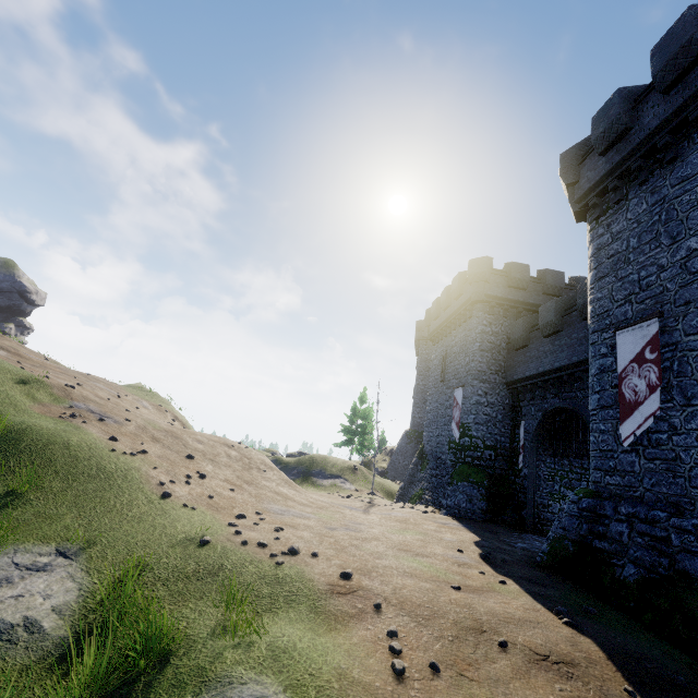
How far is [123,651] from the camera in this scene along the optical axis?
548 centimetres

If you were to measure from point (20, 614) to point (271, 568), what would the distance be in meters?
4.25

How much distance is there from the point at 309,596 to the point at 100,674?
3.44 metres

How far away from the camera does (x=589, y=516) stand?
1123 centimetres

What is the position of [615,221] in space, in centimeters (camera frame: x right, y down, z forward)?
(1005, -479, 1315)

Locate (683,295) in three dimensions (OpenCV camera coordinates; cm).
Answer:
(959, -155, 1002)

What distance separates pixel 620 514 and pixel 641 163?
1169cm

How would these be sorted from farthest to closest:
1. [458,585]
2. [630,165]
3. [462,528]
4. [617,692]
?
[462,528]
[630,165]
[458,585]
[617,692]

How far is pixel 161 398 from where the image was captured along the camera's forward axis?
88.8 ft

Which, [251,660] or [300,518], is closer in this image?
[251,660]

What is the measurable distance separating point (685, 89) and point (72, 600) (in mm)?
20082

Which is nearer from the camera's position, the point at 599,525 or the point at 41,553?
the point at 41,553

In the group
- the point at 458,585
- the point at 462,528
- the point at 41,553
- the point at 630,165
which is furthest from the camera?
the point at 462,528

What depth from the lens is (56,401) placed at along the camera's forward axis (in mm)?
14898

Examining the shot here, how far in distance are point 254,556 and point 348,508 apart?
9.20 m

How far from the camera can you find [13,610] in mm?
5719

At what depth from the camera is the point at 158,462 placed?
41.9ft

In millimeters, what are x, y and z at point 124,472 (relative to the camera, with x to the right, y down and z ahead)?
(-6989, 3860, 10883)

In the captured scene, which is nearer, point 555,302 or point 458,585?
point 458,585

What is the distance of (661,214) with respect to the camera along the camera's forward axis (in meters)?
11.2

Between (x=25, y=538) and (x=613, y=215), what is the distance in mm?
20054

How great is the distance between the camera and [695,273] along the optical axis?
9.79 metres

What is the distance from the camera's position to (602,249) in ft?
44.5
